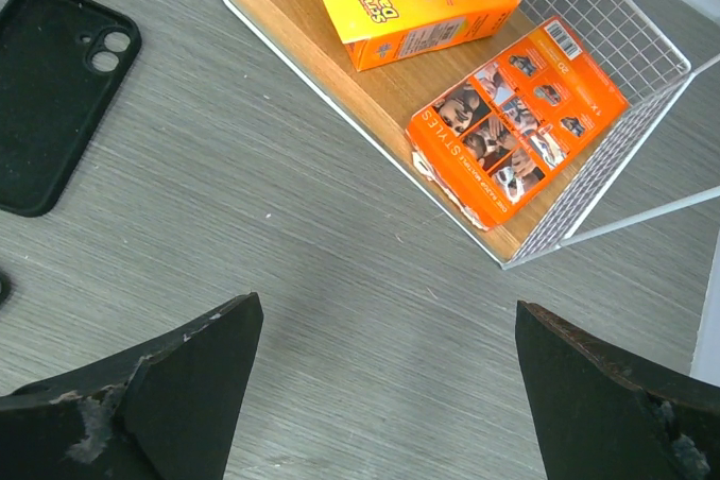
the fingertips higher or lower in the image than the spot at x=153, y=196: lower
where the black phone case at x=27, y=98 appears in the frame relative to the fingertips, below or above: above
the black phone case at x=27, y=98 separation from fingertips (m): 0.298
